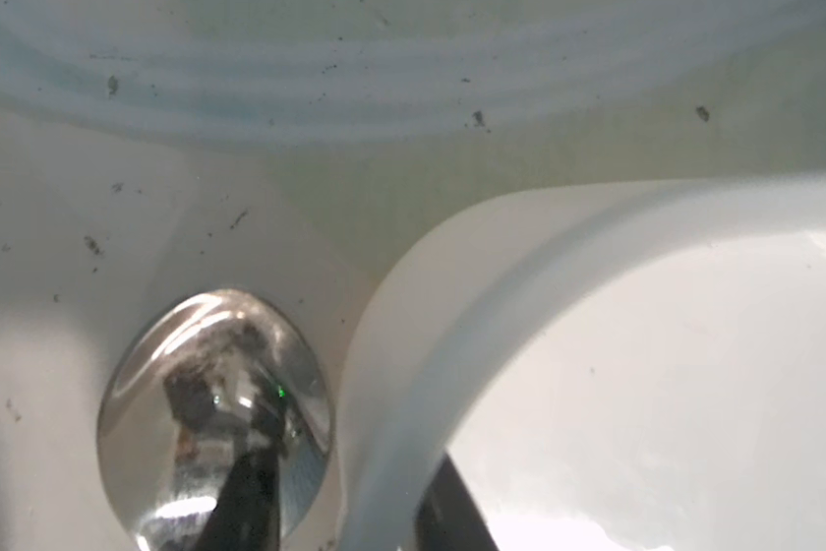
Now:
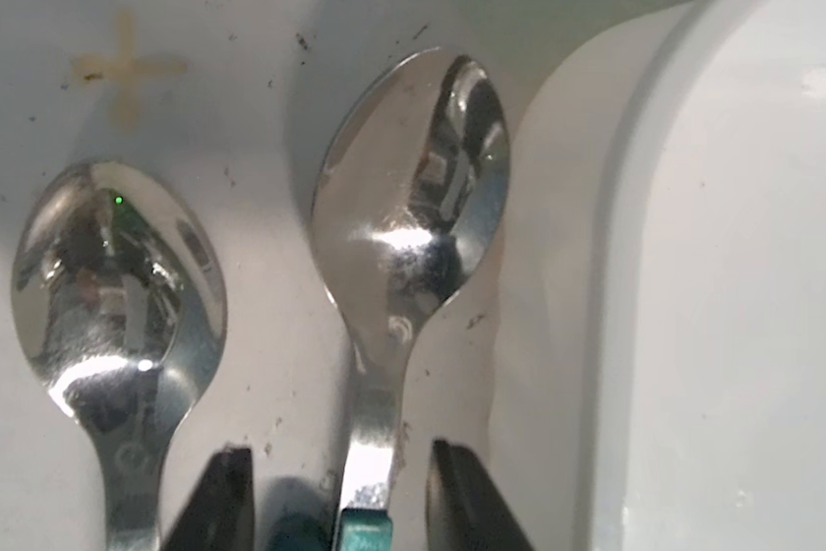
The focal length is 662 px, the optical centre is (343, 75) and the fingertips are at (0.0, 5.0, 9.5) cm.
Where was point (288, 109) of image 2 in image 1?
[80, 326]
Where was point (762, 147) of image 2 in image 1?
[666, 323]
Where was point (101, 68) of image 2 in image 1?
out of view
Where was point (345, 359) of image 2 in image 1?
out of view
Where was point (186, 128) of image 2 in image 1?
out of view
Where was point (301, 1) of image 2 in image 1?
[88, 198]
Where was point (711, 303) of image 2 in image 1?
[608, 513]
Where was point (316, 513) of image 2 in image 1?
out of view
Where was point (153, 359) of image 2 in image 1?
out of view
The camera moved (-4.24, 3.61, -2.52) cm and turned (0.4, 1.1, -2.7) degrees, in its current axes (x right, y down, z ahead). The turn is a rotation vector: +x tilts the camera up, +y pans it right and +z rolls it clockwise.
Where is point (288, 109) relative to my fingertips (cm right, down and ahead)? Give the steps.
In image 1: (80, 326)
Lens distortion: small
Without the rotation = (80, 326) rotated by (-0.4, -1.1, 2.7) degrees = (53, 320)
Parallax in x = 53 - 288 = -235 px
Pixels from centre = 53 - 343 = -290 px
Depth = (focal length · move right - pixels from centre · move ahead) / parallax = (662 · (-4.24) - (-290) · (-2.52)) / (-235) = (-2806.88 - 730.8) / (-235) = -3537.68 / (-235) = 15.1 cm
Right of the camera = (x - centre x) · depth / focal length = (288 - 343) · 15.1 / 662 = -1.3 cm
Down from the camera = (y - centre y) · depth / focal length = (109 - 75) · 15.1 / 662 = 0.8 cm
From the fingertips = (right, down, depth) - fingertips = (-1.3, 0.8, 15.1) - (0.0, 5.0, 9.5) = (-1.3, -4.2, 5.6) cm
Between the fingers? no
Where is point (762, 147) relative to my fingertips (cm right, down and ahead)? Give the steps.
In image 1: (666, 323)
Lens distortion: small
Without the rotation = (666, 323) rotated by (-0.4, -1.1, 2.7) degrees = (639, 341)
Parallax in y = 341 - 147 = 194 px
Pixels from centre = 341 - 75 = 266 px
Depth = (focal length · move down - pixels from centre · move ahead) / parallax = (662 · 3.61 - 266 · (-2.52)) / 194 = (2389.82 - (-670.32)) / 194 = 3060.14 / 194 = 15.8 cm
Right of the camera = (x - centre x) · depth / focal length = (762 - 343) · 15.8 / 662 = 10.0 cm
Down from the camera = (y - centre y) · depth / focal length = (147 - 75) · 15.8 / 662 = 1.7 cm
From the fingertips = (right, down, depth) - fingertips = (10.0, 1.7, 15.8) - (0.0, 5.0, 9.5) = (10.0, -3.3, 6.3) cm
Between the fingers? no
